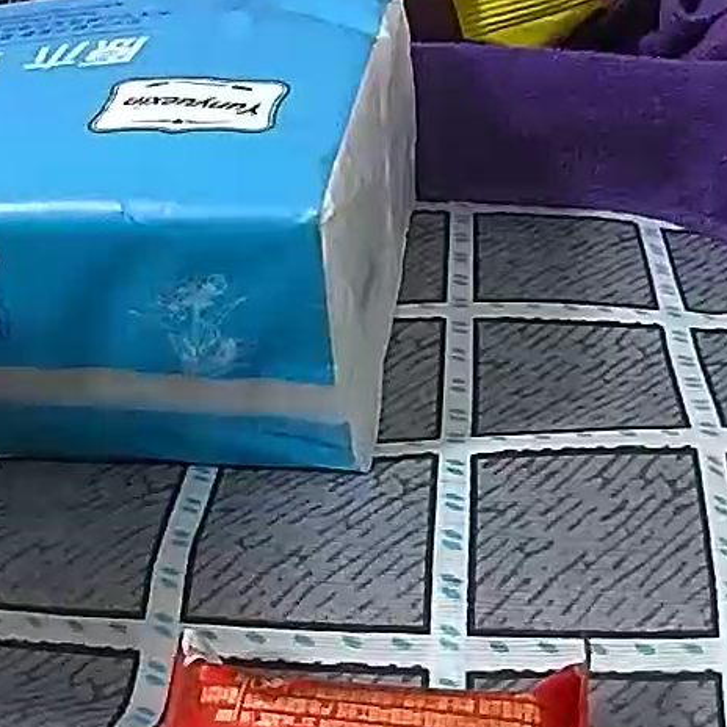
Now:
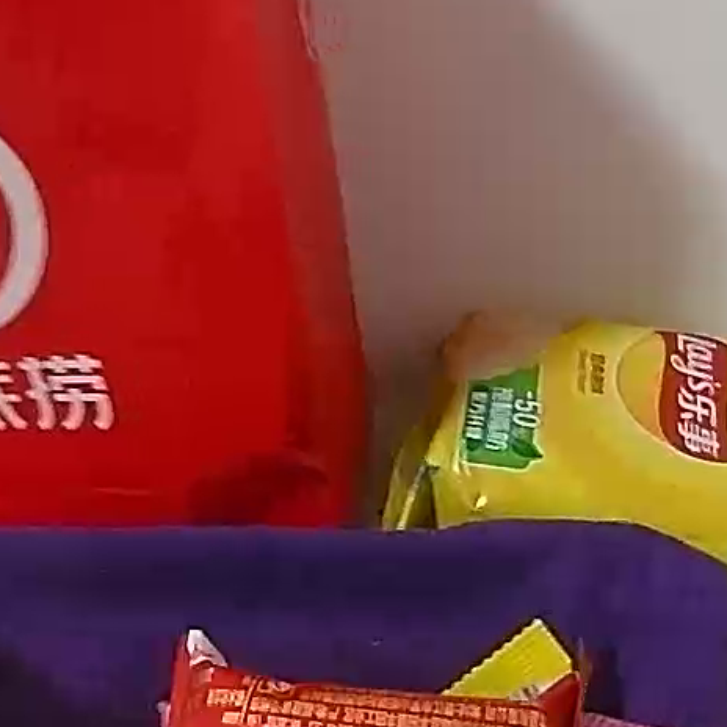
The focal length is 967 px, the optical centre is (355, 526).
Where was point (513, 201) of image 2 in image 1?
out of view
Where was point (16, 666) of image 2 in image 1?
out of view
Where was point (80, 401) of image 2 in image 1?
out of view
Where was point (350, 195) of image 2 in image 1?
out of view
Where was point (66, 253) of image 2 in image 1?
out of view
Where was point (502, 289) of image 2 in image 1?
out of view
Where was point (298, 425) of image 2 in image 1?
out of view
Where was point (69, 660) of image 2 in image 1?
out of view
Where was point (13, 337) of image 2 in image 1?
out of view
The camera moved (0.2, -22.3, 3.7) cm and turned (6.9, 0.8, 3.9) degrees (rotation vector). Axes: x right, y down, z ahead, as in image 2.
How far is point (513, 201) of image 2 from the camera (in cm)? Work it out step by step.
In image 1: out of view, so can't triangulate
Depth by eye ≈ 35.9 cm
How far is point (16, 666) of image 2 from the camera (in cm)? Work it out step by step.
In image 1: out of view, so can't triangulate
Depth by eye ≈ 32.5 cm
